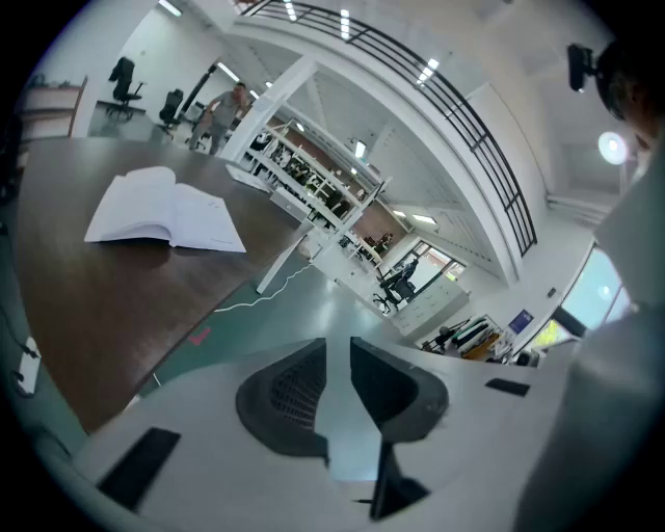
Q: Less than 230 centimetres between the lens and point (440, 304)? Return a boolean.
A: False
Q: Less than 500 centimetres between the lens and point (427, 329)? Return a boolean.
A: True
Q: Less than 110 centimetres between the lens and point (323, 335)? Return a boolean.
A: False
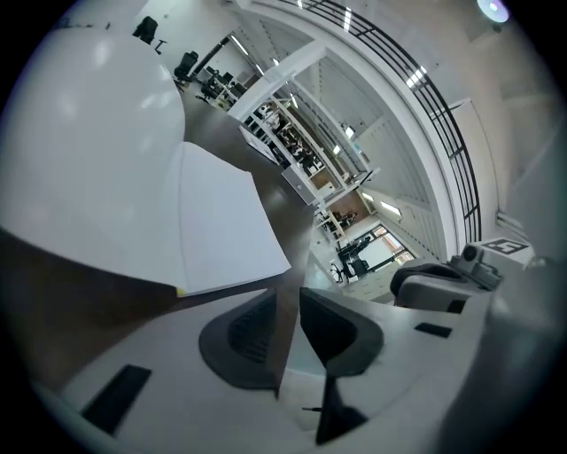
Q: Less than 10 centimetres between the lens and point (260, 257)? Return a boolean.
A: False
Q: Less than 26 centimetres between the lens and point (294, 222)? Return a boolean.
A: False
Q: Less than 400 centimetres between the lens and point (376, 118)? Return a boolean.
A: True
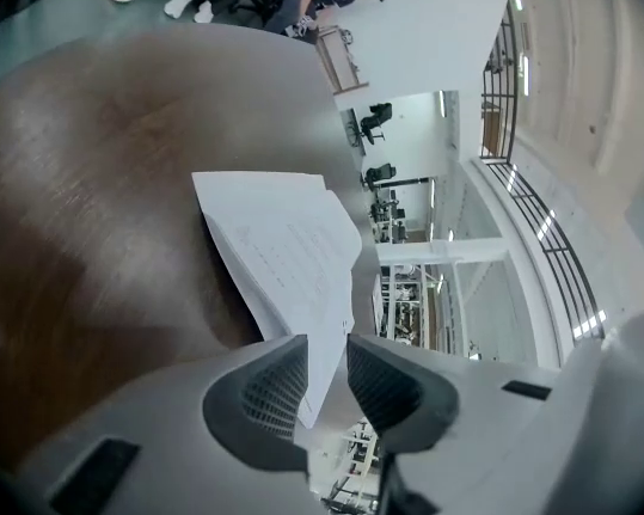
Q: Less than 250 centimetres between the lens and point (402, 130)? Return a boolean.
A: False
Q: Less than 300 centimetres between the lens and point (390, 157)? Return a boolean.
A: False
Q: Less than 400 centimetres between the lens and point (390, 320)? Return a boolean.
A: True
